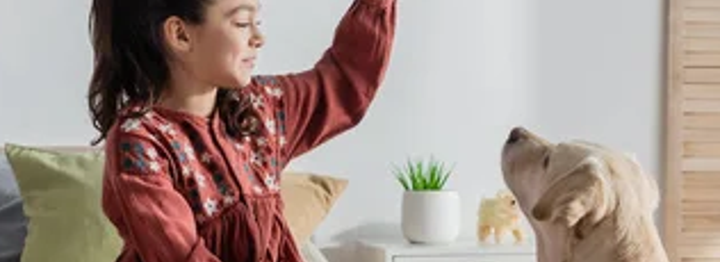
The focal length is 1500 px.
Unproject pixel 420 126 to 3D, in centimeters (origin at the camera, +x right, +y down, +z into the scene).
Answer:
(15, -1, 382)

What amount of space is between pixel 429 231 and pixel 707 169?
0.83m

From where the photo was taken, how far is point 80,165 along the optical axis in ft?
10.0

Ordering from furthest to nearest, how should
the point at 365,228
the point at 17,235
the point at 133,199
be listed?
the point at 365,228, the point at 17,235, the point at 133,199

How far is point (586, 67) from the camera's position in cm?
391

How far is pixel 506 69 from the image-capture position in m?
3.87

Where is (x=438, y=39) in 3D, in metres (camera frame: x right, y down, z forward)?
(0.20, -0.23, 3.83)

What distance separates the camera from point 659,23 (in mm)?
3928

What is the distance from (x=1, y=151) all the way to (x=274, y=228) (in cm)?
171

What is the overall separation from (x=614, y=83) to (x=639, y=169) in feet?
6.84

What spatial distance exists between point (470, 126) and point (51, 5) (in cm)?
109

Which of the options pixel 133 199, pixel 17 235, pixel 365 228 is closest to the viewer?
pixel 133 199

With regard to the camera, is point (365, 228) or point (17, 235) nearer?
point (17, 235)

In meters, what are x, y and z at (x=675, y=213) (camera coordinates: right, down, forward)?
(0.83, 0.21, 3.88)

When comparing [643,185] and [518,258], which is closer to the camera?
[643,185]

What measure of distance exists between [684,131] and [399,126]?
754 millimetres

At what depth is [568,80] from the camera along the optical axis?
3.90 meters

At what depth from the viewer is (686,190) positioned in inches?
153

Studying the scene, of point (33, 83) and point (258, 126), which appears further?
point (33, 83)

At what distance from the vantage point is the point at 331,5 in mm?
3736

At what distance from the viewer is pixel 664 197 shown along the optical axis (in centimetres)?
391

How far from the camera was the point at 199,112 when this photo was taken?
1.91 metres

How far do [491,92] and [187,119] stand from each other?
207 cm
